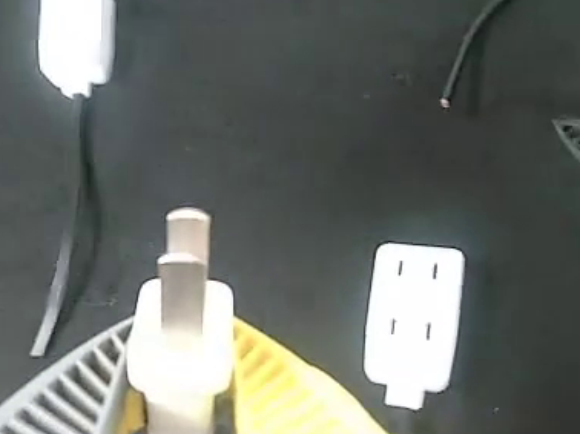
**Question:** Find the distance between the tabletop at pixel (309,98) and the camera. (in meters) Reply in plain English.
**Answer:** Roughly 0.310 m from the viewpoint.

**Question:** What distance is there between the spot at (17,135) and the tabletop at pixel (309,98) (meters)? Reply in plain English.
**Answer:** 0.142 m

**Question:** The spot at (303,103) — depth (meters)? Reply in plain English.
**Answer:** Maybe 0.309 m.

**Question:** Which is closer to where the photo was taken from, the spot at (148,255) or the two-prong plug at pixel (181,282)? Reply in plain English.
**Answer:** The two-prong plug at pixel (181,282), I think.

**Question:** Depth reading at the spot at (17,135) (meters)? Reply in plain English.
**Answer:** Around 0.327 m.

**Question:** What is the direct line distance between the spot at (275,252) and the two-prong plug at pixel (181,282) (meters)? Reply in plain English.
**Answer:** Best guess: 0.181 m.

